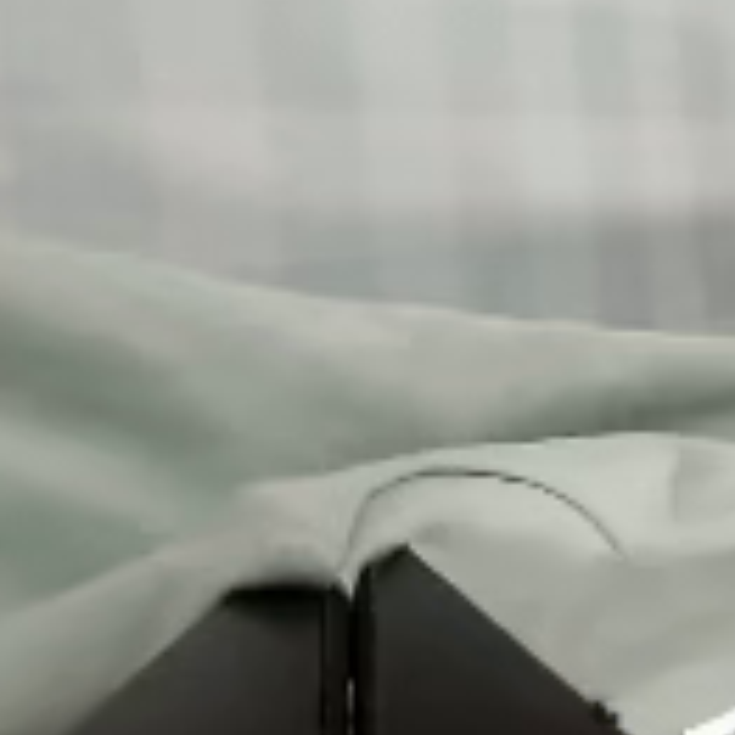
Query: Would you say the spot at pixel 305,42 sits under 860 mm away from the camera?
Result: Yep
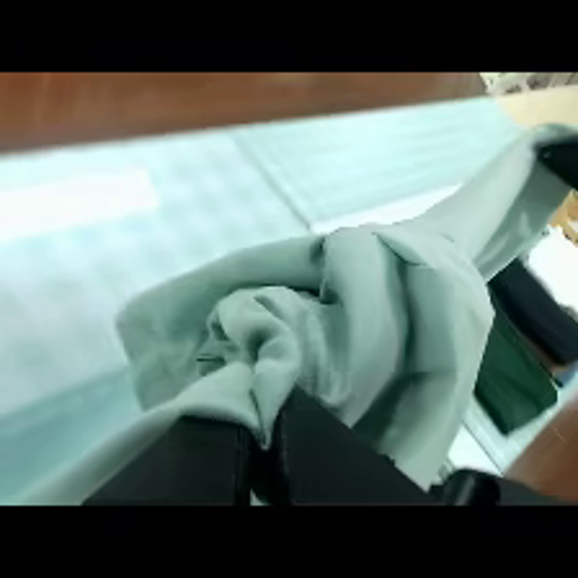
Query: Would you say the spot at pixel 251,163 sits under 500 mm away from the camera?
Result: Nope
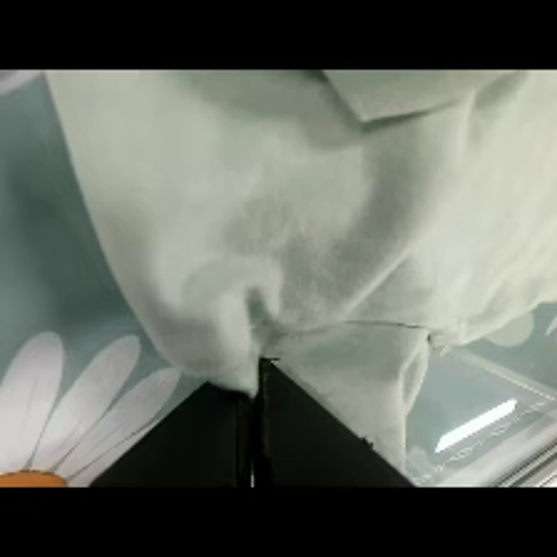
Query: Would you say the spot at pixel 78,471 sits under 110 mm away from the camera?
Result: Nope
